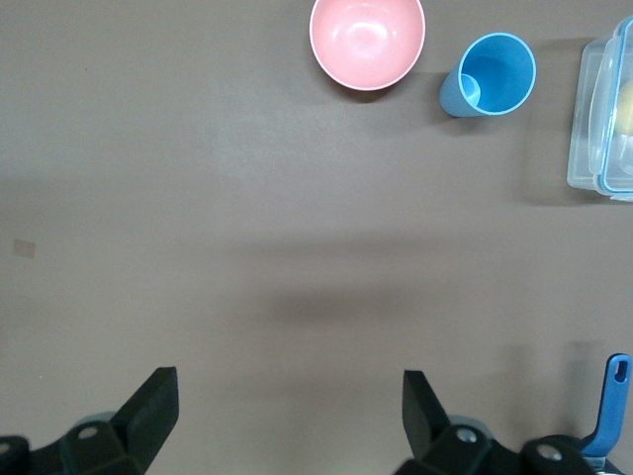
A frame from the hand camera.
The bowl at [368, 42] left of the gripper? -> No
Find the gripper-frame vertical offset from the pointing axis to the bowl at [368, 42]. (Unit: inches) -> Up by 10.6 inches
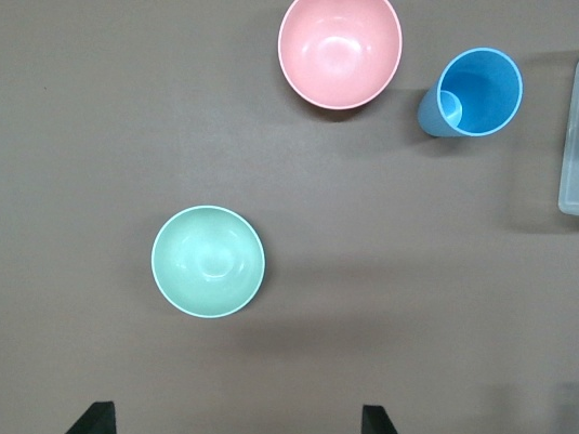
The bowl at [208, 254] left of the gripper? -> Yes
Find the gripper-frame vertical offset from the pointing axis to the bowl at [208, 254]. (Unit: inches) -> Up by 1.0 inches
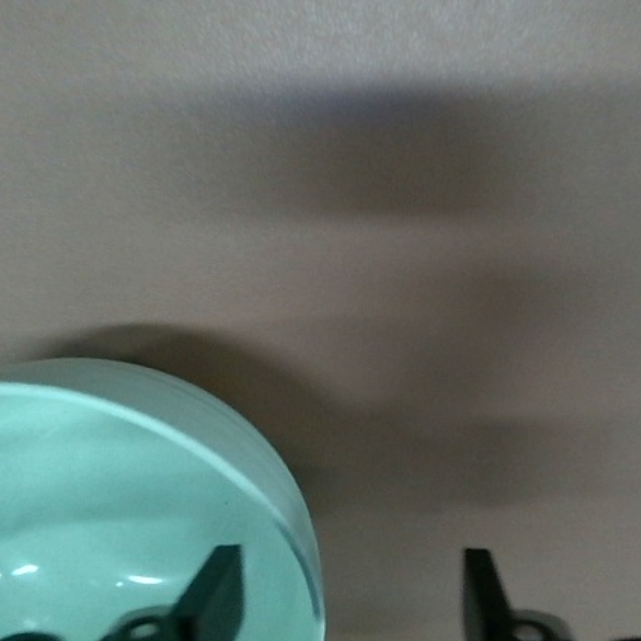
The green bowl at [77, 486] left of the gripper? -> Yes
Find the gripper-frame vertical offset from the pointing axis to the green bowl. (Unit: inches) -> Up by 0.7 inches
